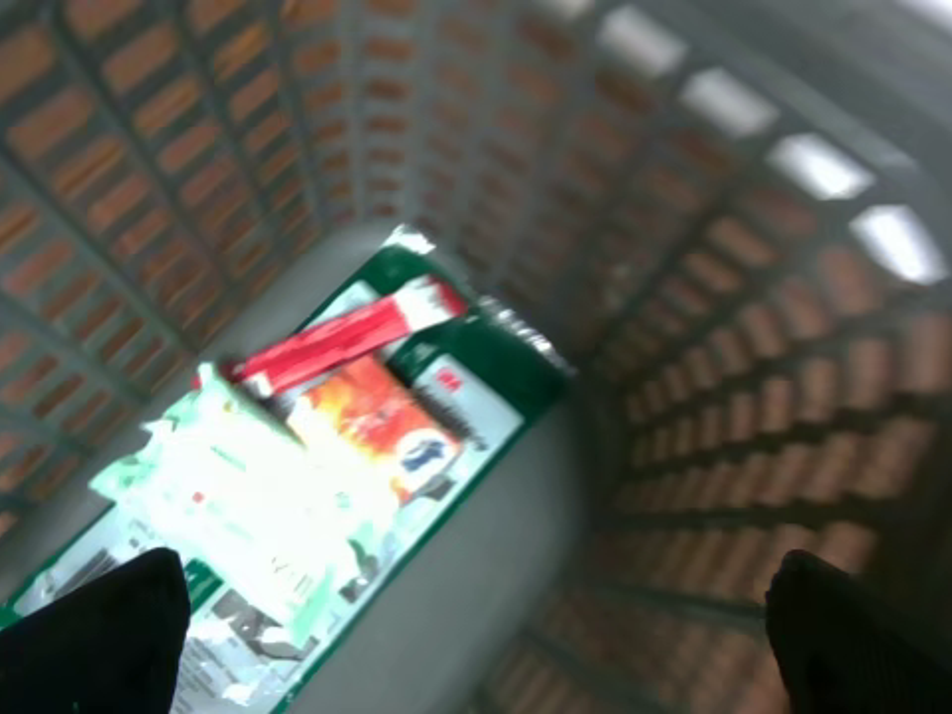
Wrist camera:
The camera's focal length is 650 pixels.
Prompt: Would lining up on the long red pack at (425, 304) mean heading right?
Response: No.

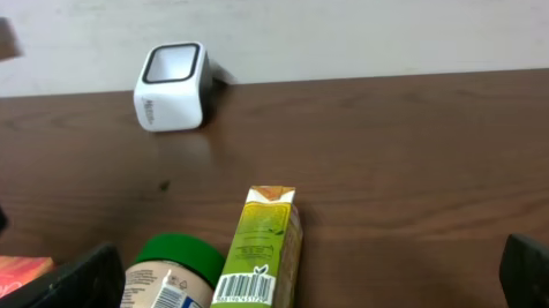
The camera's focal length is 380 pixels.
Prompt: Would lining up on the green lid at (179, 248) mean heading right?
Response: No.

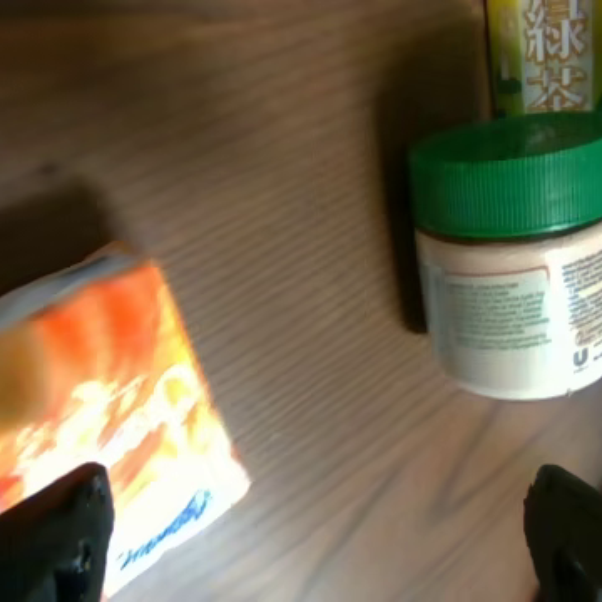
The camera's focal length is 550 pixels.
Prompt: Would lining up on the green lid at (517, 176) mean heading right?
Response: Yes.

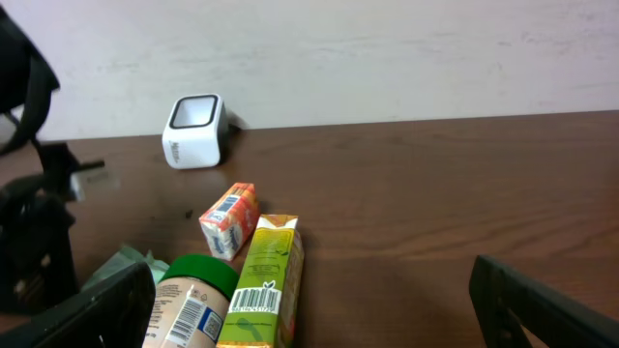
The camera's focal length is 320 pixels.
Prompt: Would lining up on the jar at (196, 285) mean heading right?
Response: No.

